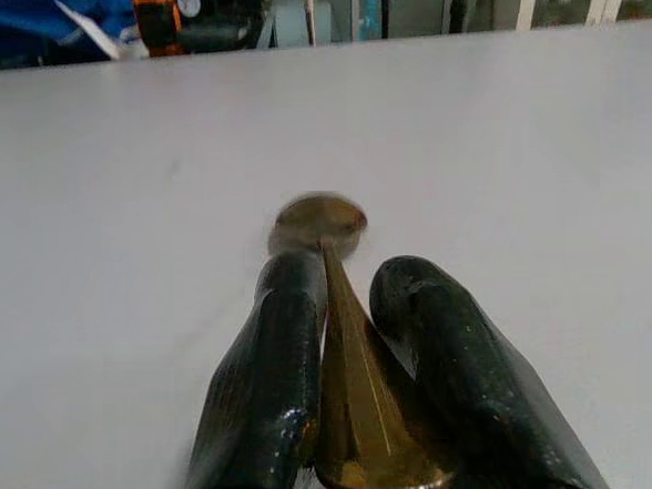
### What's the distance to the spoon seen at (x=357, y=405) from the camera position? Report lengths in centimeters.
approximately 7.0 cm

### Say which is nearer to the lens: the spot at (x=179, y=330) or the spot at (x=97, y=430).
the spot at (x=97, y=430)

### Is the spot at (x=362, y=423) at less than 16 cm from the camera? Return a boolean.
true

### Does the spot at (x=394, y=448) lie farther from the camera than the spot at (x=161, y=368)? Return a boolean.
false

